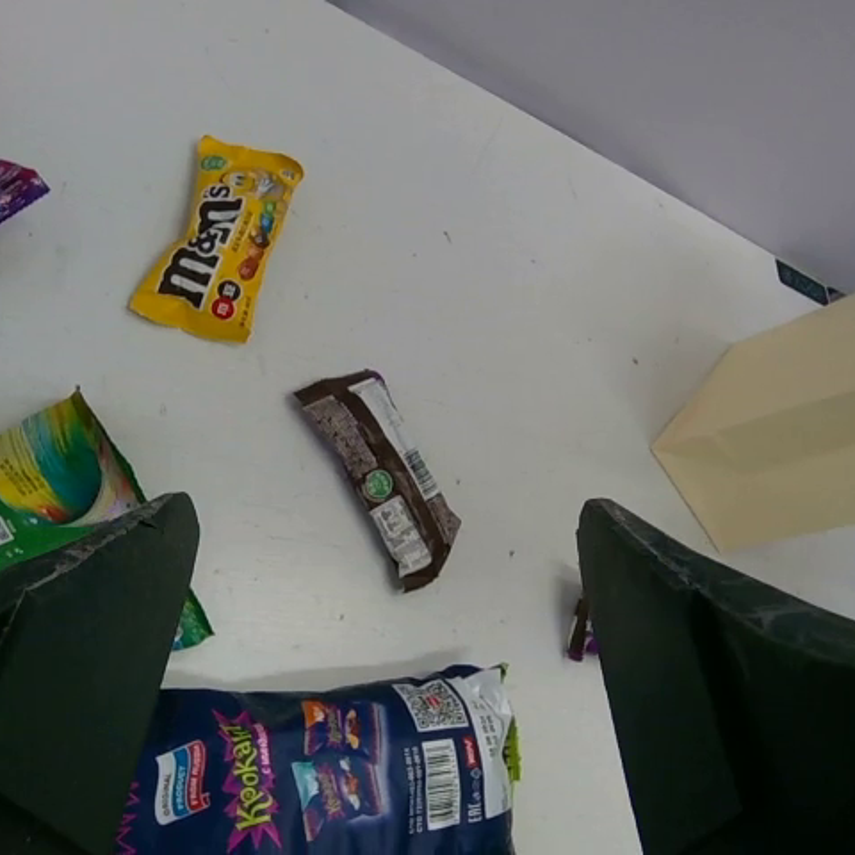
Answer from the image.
Say whether the tall tan kraft paper bag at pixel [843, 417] is left of the gripper. Return a boolean. Answer: false
how far do the fingers have to go forward to get to the tall tan kraft paper bag
Give it in inches. A rough figure will do. Just the number. Answer: 9
